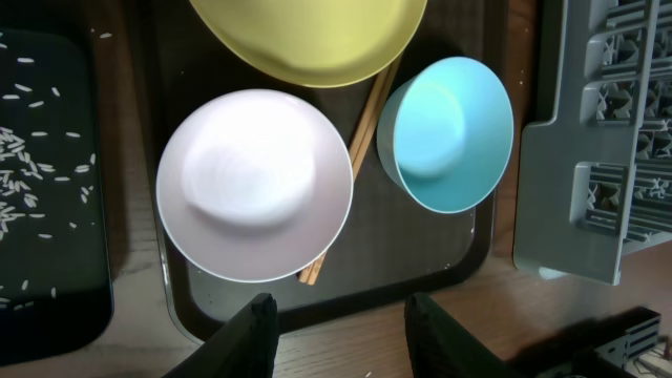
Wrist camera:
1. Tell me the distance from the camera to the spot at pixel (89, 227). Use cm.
21.4 centimeters
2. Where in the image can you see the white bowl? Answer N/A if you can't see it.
(254, 183)
